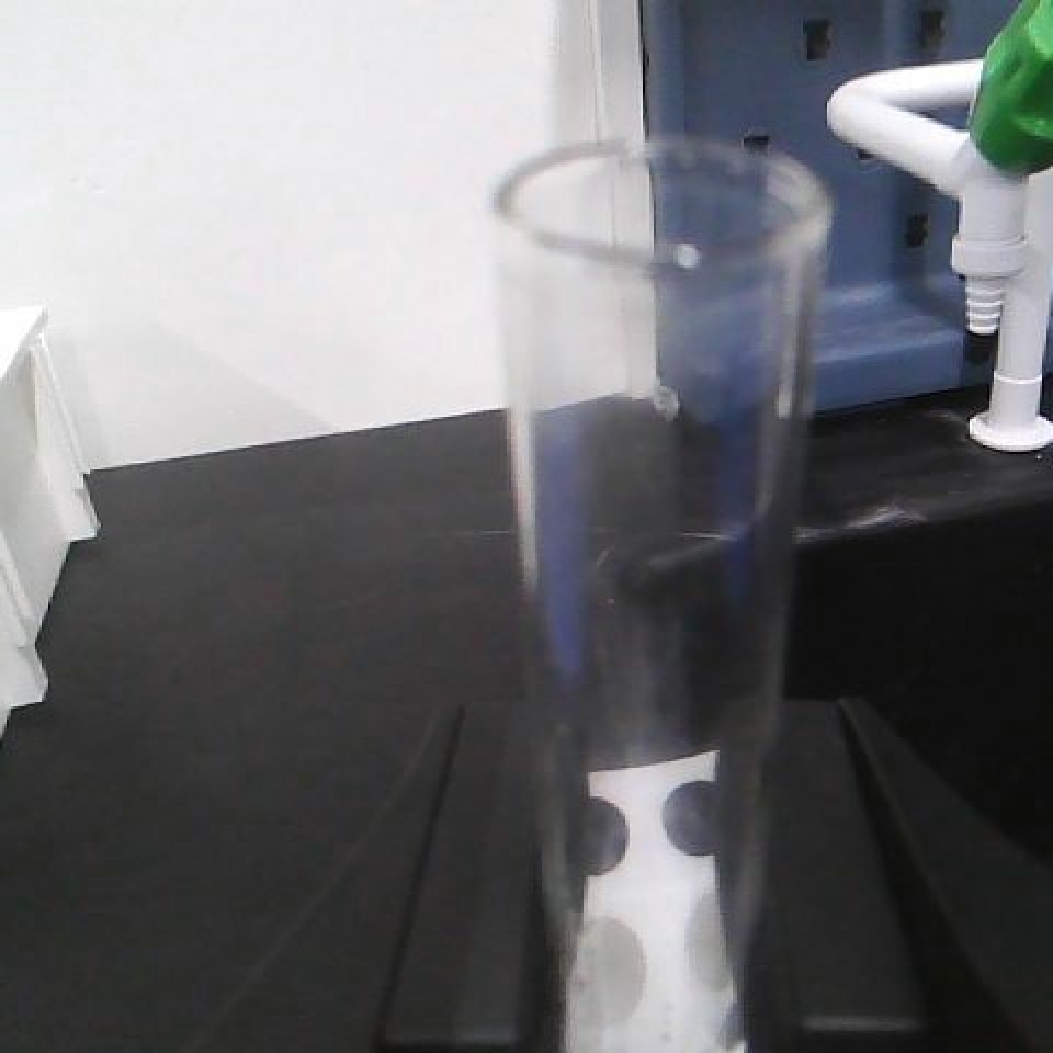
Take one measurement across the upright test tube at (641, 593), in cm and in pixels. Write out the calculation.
True size ~ 2.1 cm
Edge pixels: (523, 593), (788, 593)
Size in the image = 788 - 523 = 265 px
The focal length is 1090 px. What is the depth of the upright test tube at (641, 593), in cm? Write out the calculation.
Depth = focal length * true size / size in the image = 1090 * 2.1 / 265 = 8.6 cm
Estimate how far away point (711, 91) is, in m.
0.582
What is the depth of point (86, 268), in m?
0.570
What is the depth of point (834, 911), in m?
0.084
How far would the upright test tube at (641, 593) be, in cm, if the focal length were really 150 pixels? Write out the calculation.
Depth = focal length * true size / size in the image = 150 * 2.1 / 265 = 1.2 cm
